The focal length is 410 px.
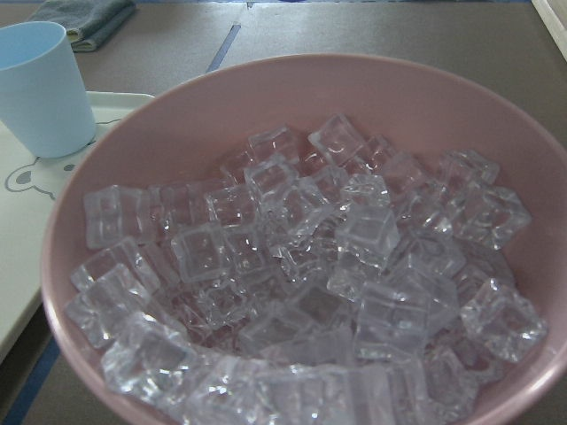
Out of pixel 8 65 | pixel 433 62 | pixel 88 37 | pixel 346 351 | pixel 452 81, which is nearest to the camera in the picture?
pixel 346 351

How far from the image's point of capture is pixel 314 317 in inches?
6.85

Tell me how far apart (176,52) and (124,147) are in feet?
0.942

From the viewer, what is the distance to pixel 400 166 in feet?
0.734

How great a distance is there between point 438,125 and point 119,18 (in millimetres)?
457

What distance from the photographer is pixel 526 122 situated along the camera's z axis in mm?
183

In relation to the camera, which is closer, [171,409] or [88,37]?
[171,409]

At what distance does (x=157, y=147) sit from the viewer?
0.728 ft

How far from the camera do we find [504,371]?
0.127 metres

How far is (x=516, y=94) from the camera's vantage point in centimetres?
35.8

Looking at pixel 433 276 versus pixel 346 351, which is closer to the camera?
pixel 346 351

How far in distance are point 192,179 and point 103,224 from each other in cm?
6.7

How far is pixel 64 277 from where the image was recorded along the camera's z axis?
0.155 meters

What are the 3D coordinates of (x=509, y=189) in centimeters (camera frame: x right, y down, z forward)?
(10.4, -1.2, 18.9)

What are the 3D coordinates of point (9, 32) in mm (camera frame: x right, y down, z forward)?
(-215, -143, 320)

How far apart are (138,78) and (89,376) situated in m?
0.365

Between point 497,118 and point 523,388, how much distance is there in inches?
5.07

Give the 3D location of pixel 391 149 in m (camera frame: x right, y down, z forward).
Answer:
(0.061, -0.037, 0.234)

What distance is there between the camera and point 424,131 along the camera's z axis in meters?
0.226

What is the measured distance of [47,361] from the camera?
8.68 inches

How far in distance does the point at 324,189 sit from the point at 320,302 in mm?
68

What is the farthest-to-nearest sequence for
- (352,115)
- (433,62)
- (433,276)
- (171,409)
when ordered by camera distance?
1. (433,62)
2. (352,115)
3. (433,276)
4. (171,409)

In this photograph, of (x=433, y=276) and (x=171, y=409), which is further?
(x=433, y=276)
